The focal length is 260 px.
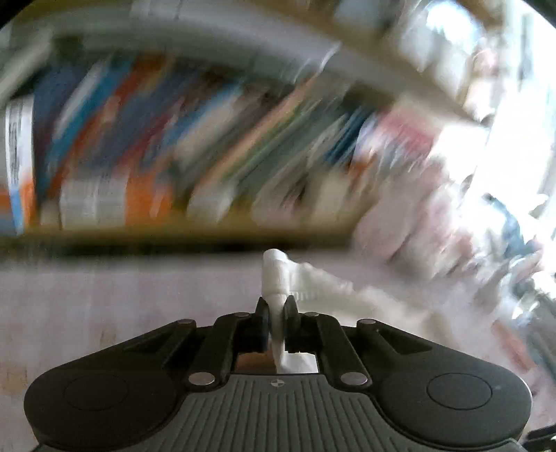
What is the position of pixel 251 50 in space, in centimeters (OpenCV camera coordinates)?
(-3.1, -21.2, 23.3)

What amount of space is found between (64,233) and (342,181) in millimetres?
395

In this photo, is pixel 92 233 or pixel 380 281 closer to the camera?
pixel 92 233

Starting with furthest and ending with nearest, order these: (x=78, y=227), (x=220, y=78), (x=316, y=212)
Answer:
(x=316, y=212) > (x=220, y=78) > (x=78, y=227)

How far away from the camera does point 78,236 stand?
0.791ft

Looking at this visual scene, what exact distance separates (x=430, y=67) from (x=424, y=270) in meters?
0.334

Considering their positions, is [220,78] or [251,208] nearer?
[220,78]

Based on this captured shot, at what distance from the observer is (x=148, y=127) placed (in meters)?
0.279

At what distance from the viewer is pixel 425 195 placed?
1.212 ft

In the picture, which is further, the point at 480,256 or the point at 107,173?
the point at 480,256

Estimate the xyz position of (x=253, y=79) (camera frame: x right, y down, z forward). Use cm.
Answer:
(-3.4, -22.0, 30.5)

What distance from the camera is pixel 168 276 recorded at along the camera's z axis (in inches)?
10.08

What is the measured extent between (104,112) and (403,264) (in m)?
0.501

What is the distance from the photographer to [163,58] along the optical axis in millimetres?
241

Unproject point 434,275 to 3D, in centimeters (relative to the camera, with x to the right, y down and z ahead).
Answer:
(27.8, 6.4, 40.1)

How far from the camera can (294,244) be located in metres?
0.382

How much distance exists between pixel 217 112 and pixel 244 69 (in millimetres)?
70

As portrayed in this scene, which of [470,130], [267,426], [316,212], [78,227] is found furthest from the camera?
[470,130]

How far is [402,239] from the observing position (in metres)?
0.388

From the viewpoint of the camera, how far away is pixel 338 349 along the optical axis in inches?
2.89

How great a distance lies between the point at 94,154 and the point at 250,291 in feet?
0.880

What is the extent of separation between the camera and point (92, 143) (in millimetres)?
253

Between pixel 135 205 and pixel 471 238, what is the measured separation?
0.585m
